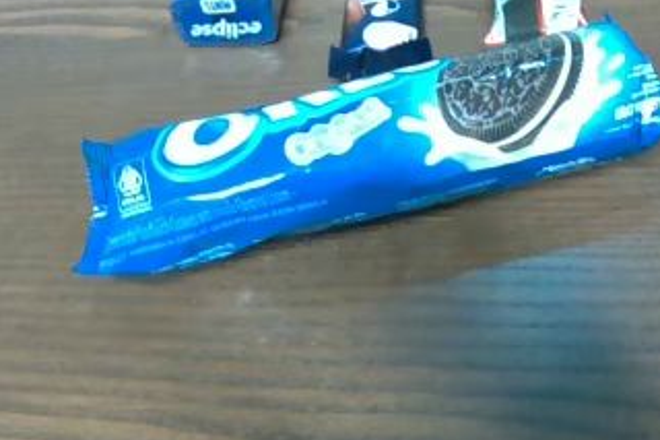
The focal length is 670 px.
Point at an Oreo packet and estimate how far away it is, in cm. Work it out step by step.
Location: (430, 133)
Opposite edges: (351, 82), (382, 214)
Size in the image = sqrt((382 - 351)**2 + (214 - 82)**2) = 136 px
Actual size ~ 4.0 cm
Depth = focal length * actual size / size in the image = 670 * 4.0 / 136 = 19.7 cm
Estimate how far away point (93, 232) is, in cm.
19.4
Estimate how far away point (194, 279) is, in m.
0.219
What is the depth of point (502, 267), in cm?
21.3
